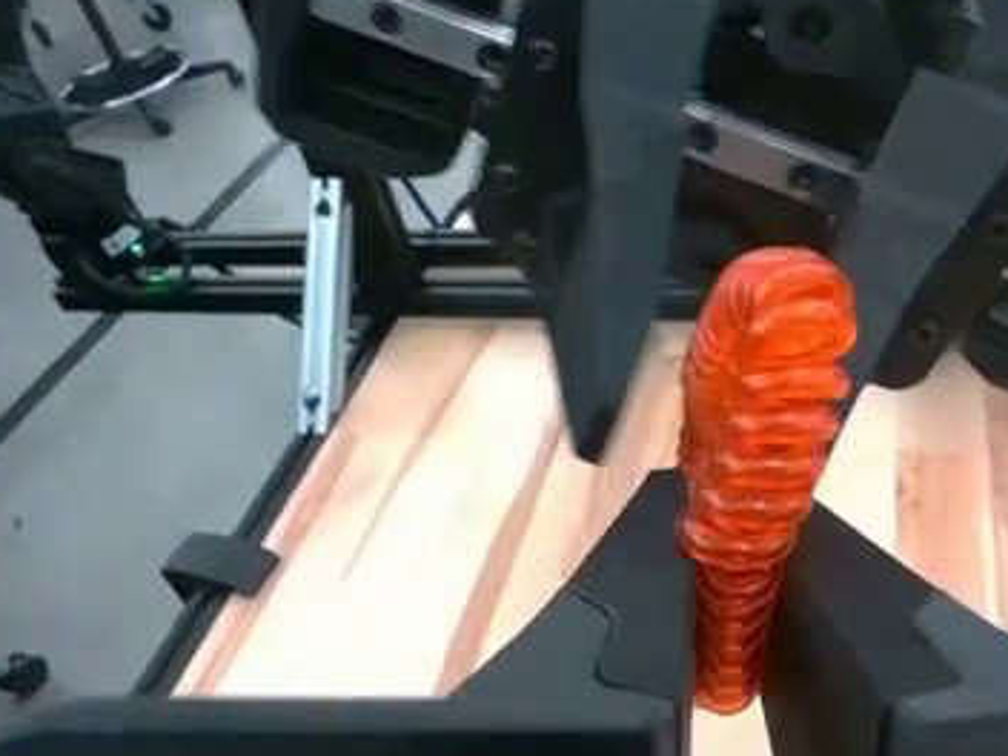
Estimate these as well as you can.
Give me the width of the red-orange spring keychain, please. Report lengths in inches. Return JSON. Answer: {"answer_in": 0.5}
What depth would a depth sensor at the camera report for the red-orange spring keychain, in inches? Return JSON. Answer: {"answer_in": 3.0}
